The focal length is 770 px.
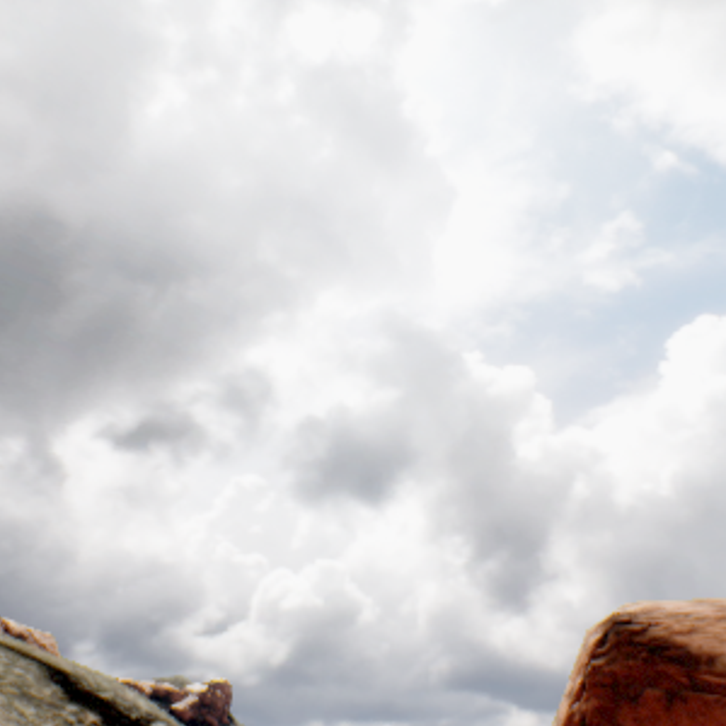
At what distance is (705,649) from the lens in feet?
63.6

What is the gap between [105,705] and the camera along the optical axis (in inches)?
2316

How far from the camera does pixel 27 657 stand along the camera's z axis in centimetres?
6041

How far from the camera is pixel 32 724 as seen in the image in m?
52.2

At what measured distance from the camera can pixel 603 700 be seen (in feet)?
65.4

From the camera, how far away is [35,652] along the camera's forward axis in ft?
207

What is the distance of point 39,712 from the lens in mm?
53971
